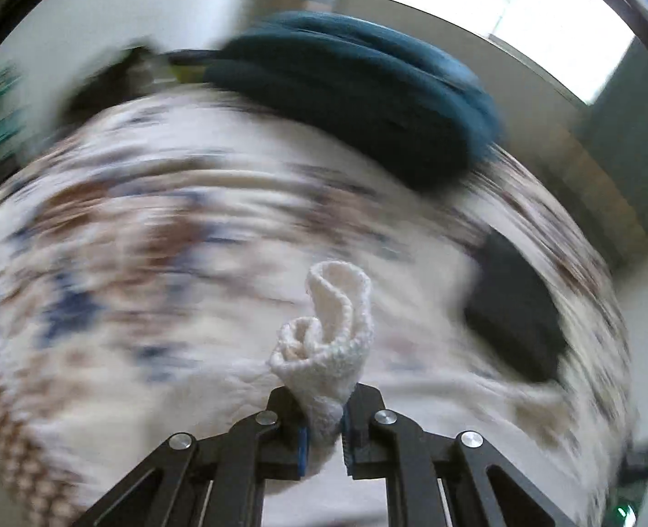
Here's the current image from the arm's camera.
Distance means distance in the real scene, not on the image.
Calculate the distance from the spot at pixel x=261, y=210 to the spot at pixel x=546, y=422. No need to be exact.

0.65 meters

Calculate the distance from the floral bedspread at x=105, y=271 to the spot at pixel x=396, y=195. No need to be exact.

0.53 meters

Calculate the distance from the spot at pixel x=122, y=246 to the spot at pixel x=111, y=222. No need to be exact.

0.06 meters

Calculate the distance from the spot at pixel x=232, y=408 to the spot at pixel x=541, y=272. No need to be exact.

0.79 meters

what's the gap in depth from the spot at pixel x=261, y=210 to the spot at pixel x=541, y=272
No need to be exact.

0.19 meters

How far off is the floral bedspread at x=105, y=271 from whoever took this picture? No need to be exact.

0.28 meters

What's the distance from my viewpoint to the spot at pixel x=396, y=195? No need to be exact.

0.56 meters

